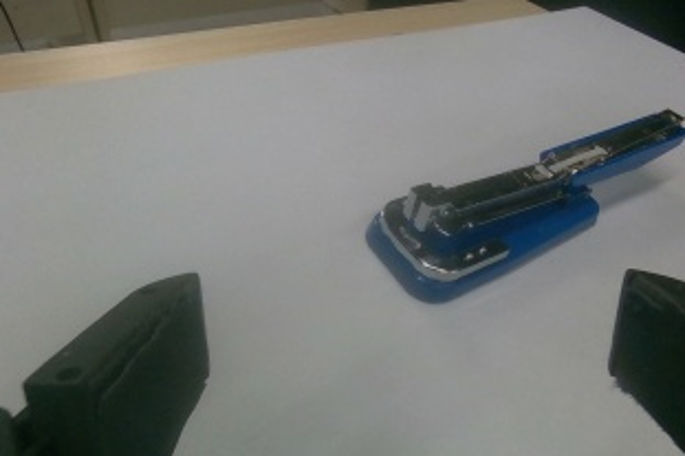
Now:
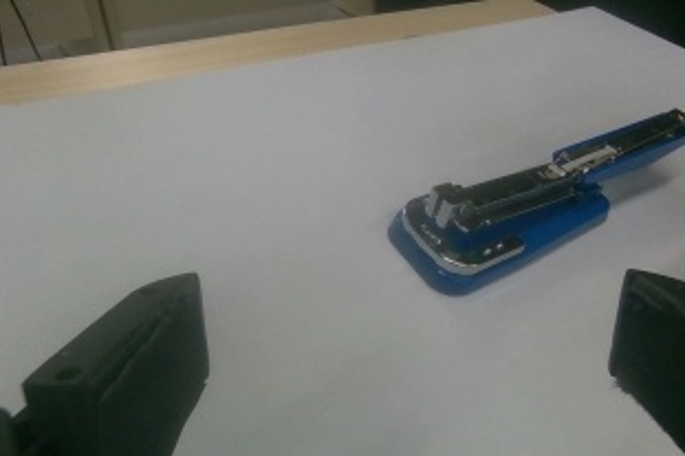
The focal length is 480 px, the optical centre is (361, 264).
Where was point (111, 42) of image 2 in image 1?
[99, 37]
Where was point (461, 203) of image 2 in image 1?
[441, 205]
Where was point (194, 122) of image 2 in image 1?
[168, 118]
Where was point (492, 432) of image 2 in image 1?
[471, 450]
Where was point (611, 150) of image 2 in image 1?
[600, 151]
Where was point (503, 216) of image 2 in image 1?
[487, 220]
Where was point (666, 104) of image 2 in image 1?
[658, 104]
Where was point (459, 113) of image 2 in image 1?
[445, 112]
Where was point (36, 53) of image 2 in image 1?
[20, 47]
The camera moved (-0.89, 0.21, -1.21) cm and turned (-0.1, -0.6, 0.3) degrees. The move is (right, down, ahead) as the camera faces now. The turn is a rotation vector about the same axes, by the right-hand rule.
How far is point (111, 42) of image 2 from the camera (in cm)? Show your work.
Same point in image 1: (99, 37)
Lens distortion: small
Without the rotation = (99, 37) rotated by (0.1, 0.6, -0.3) degrees = (104, 39)
Parallax in x = 104 - 111 = -7 px, too small to triangulate
Depth ~ 127.1 cm
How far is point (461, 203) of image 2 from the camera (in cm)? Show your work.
Same point in image 1: (441, 205)
Lens distortion: small
Without the rotation = (441, 205) rotated by (0.1, 0.6, -0.3) degrees = (446, 204)
Parallax in x = 446 - 461 = -15 px
Pixels from centre = 446 - 361 = 85 px
Depth = (focal length * move right - pixels from centre * move ahead) / parallax = (480 * (-0.89) - 85 * (-1.21)) / (-15) = (-427.2 - (-102.85)) / (-15) = -324.35 / (-15) = 21.6 cm
